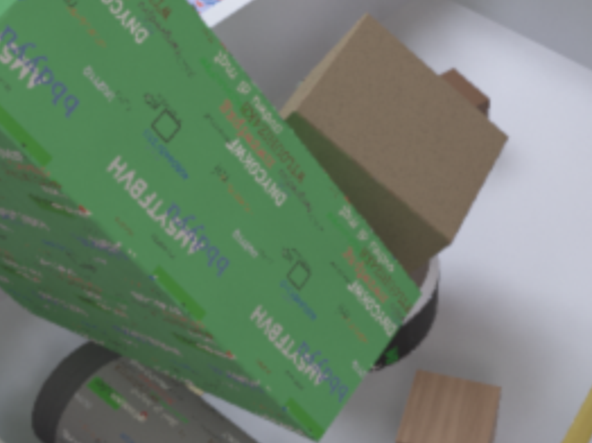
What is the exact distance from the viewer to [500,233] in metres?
0.563

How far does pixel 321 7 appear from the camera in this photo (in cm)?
63.0

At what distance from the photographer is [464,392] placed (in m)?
0.461

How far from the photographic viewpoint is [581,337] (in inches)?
20.38

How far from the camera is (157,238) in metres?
0.312
